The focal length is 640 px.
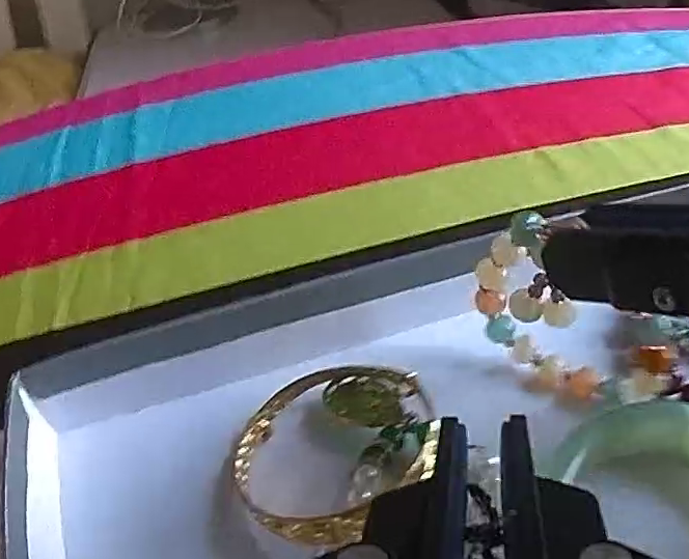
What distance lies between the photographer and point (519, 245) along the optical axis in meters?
0.154

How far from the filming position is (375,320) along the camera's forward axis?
207 mm

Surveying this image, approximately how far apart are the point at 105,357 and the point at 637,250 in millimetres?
151

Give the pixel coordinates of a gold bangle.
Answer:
[290, 459]

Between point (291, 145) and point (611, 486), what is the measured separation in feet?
0.728

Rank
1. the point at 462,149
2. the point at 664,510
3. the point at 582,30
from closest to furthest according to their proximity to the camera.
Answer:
the point at 664,510, the point at 462,149, the point at 582,30

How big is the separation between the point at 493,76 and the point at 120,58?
0.626 metres

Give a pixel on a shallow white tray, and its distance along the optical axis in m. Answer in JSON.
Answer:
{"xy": [112, 428], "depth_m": 0.192}

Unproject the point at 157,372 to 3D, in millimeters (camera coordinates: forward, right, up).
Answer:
(192, -59, -28)

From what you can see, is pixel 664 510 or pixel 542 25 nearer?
pixel 664 510

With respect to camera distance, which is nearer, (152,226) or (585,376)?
(585,376)

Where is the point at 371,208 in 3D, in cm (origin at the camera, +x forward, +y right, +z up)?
(27.2, 1.1, 3.0)

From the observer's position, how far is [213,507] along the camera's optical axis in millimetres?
173

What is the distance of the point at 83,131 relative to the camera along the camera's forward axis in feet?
1.149

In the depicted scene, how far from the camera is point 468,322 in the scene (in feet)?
0.701

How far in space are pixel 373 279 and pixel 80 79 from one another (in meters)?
0.768

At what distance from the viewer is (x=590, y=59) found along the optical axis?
14.67 inches

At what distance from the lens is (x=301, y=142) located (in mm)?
315

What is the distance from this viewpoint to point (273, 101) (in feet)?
1.148
